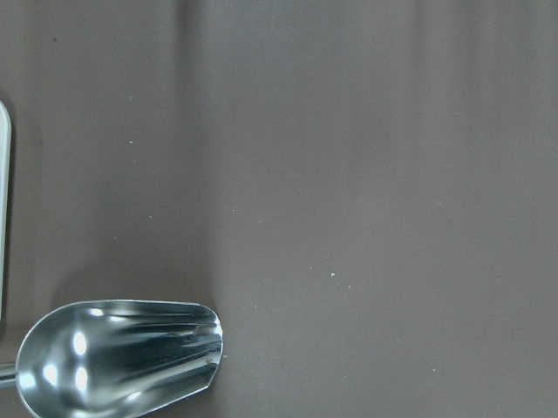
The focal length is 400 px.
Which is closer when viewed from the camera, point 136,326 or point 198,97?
point 136,326

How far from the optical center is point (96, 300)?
307mm

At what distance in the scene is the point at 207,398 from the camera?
0.342m

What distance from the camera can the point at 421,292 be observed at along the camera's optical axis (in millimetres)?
346

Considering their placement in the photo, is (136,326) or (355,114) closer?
(136,326)

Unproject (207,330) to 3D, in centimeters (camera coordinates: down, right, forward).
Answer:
(10.2, -6.0, 33.5)

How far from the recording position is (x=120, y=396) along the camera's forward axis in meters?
0.307

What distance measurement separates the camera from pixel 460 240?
1.135 feet

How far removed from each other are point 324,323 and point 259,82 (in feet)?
0.695

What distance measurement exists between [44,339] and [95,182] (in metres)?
0.126

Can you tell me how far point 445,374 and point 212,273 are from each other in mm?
219

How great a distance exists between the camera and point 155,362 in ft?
1.045

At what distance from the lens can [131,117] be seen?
336mm

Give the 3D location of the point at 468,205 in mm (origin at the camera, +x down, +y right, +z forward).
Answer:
(-2, 162, 346)

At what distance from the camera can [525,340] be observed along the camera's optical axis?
34.9 centimetres

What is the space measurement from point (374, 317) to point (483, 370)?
106 millimetres

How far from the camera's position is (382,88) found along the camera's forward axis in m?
0.342

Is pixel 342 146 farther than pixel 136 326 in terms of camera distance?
Yes

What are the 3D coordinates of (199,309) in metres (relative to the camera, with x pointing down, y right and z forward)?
(0.084, -0.067, 0.332)

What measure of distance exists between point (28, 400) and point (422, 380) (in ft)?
1.014

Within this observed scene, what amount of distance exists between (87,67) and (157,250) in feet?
0.534
